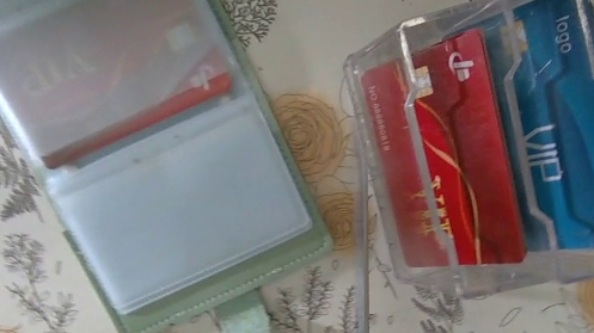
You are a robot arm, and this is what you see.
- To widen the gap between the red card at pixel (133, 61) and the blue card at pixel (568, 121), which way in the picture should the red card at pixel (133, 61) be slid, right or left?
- left
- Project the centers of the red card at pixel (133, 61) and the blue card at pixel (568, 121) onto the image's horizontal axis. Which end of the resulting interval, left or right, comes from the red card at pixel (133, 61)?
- left
